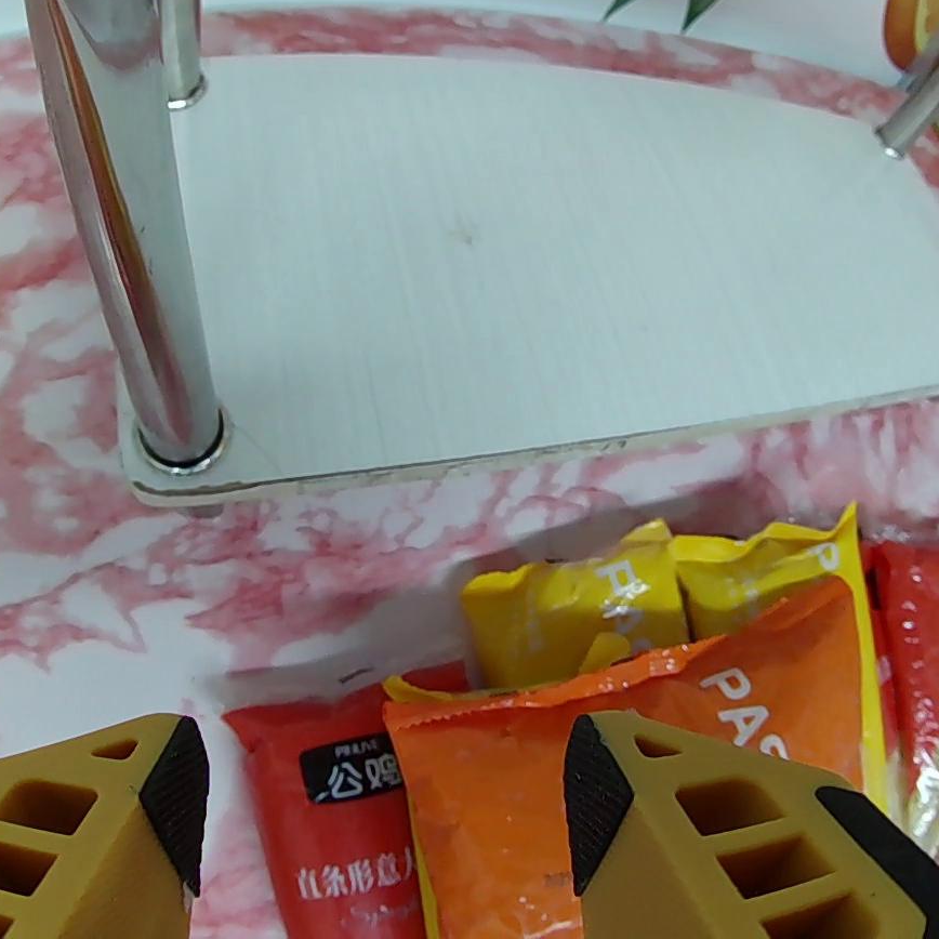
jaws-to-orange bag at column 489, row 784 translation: right: 1 inch / down: 4 inches / forward: 2 inches
